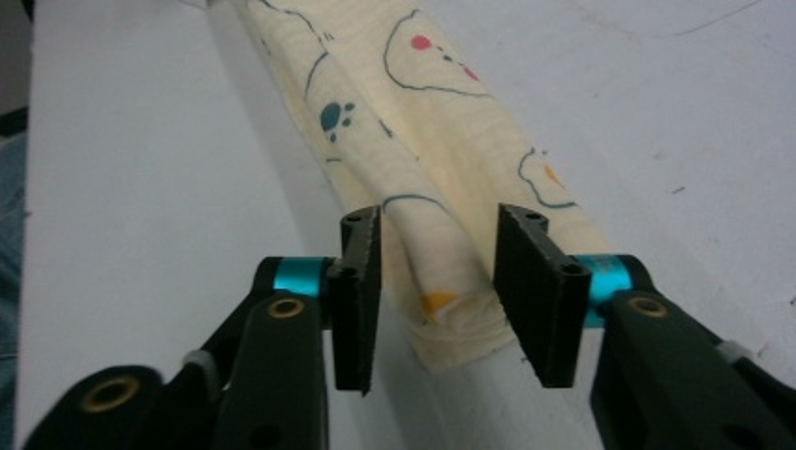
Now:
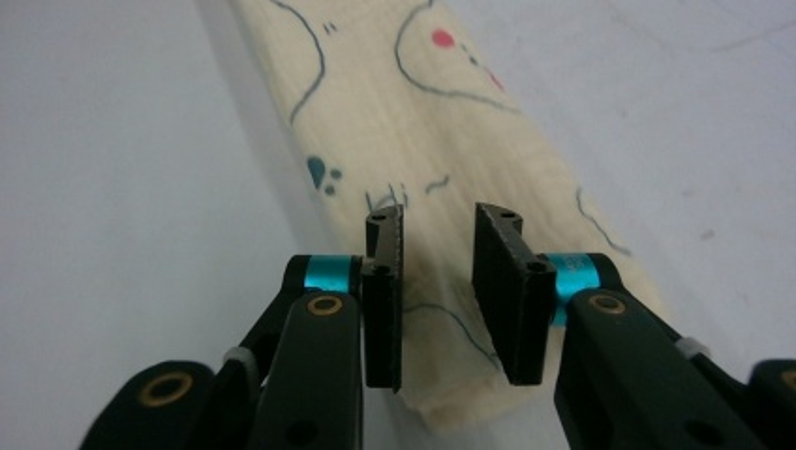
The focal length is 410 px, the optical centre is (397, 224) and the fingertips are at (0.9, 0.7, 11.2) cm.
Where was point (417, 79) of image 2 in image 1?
[399, 79]
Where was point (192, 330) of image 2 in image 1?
[210, 314]
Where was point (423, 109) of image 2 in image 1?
[402, 103]
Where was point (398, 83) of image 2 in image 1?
[385, 83]
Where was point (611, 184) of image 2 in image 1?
[587, 154]
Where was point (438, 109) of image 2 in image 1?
[412, 102]
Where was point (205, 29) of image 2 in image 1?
[225, 64]
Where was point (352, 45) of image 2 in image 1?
[348, 55]
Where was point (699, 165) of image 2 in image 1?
[668, 133]
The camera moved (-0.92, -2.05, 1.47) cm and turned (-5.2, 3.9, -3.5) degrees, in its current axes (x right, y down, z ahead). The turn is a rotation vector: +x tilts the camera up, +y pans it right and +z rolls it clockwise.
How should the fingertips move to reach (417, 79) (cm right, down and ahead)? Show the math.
Same point in image 1: (399, 79)
Lens distortion: small
With the camera's turn undone = (399, 79) rotated by (5.2, -3.9, 3.5) degrees = (381, 35)
Parallax in y = 35 - 79 = -44 px
Pixels from centre = 35 - 224 = -189 px
Depth = (focal length * move down - pixels from centre * move ahead) / parallax = (410 * (-2.05) - (-189) * 1.47) / (-44) = (-840.5 - (-277.83)) / (-44) = -562.67 / (-44) = 12.8 cm
Right of the camera = (x - centre x) * depth / focal length = (417 - 397) * 12.8 / 410 = 0.6 cm
Down from the camera = (y - centre y) * depth / focal length = (79 - 224) * 12.8 / 410 = -4.5 cm
From the fingertips = (right, down, depth) - fingertips = (0.6, -4.5, 12.8) - (0.9, 0.7, 11.2) = (-0.3, -5.2, 1.6) cm
Is that point where the fingertips would close? no
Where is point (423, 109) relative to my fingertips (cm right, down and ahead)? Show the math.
Same point in image 1: (402, 103)
Lens distortion: small
With the camera's turn undone = (402, 103) rotated by (5.2, -3.9, 3.5) degrees = (383, 61)
Parallax in y = 61 - 109 = -48 px
Pixels from centre = 61 - 224 = -163 px
Depth = (focal length * move down - pixels from centre * move ahead) / parallax = (410 * (-2.05) - (-163) * 1.47) / (-48) = (-840.5 - (-239.61)) / (-48) = -600.89 / (-48) = 12.5 cm
Right of the camera = (x - centre x) * depth / focal length = (423 - 397) * 12.5 / 410 = 0.8 cm
Down from the camera = (y - centre y) * depth / focal length = (109 - 224) * 12.5 / 410 = -3.5 cm
From the fingertips = (right, down, depth) - fingertips = (0.8, -3.5, 12.5) - (0.9, 0.7, 11.2) = (-0.1, -4.2, 1.3) cm
Is that point where the fingertips would close? no
